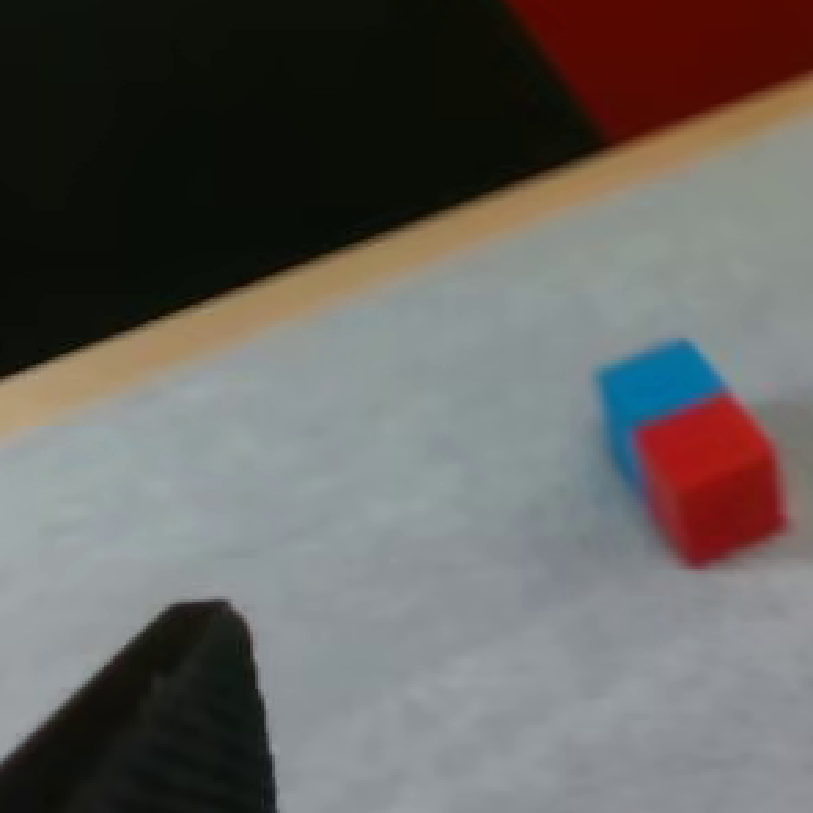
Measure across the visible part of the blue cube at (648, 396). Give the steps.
Real span: about 4.9 cm
Opposite edges: (609, 444), (691, 344)
Apparent span = sqrt((691 - 609)^2 + (444 - 344)^2) = 129 px
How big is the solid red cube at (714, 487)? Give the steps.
Real span: about 5.2 cm
Opposite edges: (683, 410), (739, 547)
Apparent span = sqrt((739 - 683)^2 + (547 - 410)^2) = 148 px
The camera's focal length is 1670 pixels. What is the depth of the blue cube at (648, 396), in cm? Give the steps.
Distance from the camera = focal length * real span / apparent span = 1670 * 4.9 / 129 = 63.4 cm
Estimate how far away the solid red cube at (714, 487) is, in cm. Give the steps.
Distance from the camera = focal length * real span / apparent span = 1670 * 5.2 / 148 = 58.7 cm
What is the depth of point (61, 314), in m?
1.121
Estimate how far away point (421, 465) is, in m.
0.671
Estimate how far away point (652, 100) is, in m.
1.226
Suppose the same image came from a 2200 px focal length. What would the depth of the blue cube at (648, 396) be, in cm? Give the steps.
Distance from the camera = focal length * real span / apparent span = 2200 * 4.9 / 129 = 83.6 cm
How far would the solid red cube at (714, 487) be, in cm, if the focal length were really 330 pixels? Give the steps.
Distance from the camera = focal length * real span / apparent span = 330 * 5.2 / 148 = 11.6 cm
